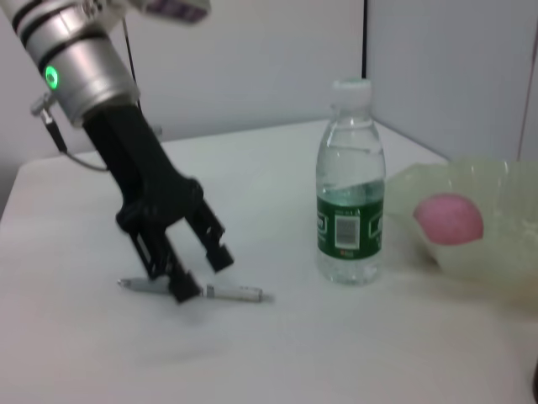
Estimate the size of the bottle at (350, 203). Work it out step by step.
True size: about 18.3 cm
Opposite edges: (350, 80), (350, 284)
Size in the image = 284 - 80 = 204 px
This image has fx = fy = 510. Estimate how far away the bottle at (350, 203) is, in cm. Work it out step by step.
Distance = focal length * true size / size in the image = 510 * 18.3 / 204 = 45.8 cm
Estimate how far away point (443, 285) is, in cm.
46.8
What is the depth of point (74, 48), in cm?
37.3
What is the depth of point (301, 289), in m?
0.470
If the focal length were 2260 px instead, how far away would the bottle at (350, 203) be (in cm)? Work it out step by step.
Distance = focal length * true size / size in the image = 2260 * 18.3 / 204 = 202.7 cm
